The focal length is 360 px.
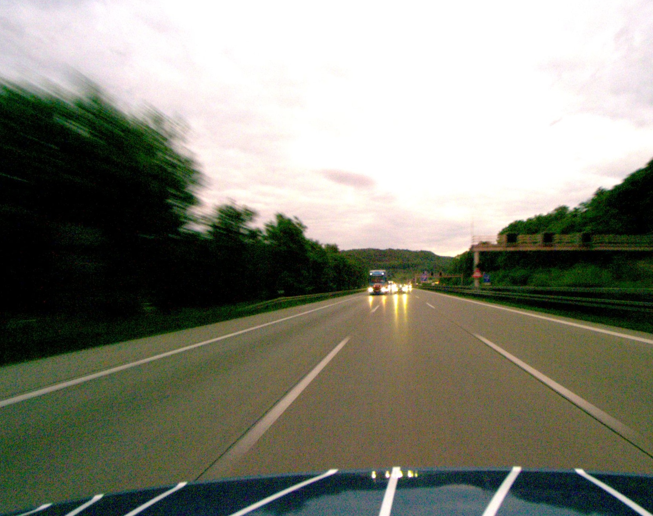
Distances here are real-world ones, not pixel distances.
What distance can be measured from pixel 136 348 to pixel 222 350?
121 inches

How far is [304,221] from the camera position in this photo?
1691 inches

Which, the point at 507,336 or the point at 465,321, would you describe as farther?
the point at 465,321

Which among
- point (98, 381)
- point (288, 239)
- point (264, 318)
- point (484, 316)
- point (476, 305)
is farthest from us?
point (288, 239)

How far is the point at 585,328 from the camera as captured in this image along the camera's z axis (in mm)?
10465

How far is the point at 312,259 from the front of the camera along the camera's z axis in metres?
51.9

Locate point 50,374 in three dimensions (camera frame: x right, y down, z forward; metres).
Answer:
(-5.52, 2.46, 8.46)

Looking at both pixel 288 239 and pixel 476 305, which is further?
pixel 288 239

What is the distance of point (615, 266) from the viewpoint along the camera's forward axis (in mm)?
50532

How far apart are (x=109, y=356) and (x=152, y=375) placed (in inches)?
135

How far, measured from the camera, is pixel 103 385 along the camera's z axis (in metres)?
7.16

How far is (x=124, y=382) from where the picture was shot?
726 cm

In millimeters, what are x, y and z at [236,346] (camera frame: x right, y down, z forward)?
(-2472, 2582, 10835)

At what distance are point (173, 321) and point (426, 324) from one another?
10.2m

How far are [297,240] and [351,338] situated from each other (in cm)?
3082

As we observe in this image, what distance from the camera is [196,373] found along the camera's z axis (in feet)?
24.8

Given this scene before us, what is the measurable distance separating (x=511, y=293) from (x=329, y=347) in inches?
755

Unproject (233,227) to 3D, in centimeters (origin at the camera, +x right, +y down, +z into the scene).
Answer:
(-715, -233, 3158)

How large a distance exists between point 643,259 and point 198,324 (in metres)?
67.6

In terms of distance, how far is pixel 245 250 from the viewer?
1288 inches

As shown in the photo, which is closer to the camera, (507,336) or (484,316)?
(507,336)

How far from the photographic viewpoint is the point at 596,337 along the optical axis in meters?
8.69

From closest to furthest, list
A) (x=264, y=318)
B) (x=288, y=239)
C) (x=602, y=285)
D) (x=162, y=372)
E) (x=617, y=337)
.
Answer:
(x=162, y=372) < (x=617, y=337) < (x=602, y=285) < (x=264, y=318) < (x=288, y=239)
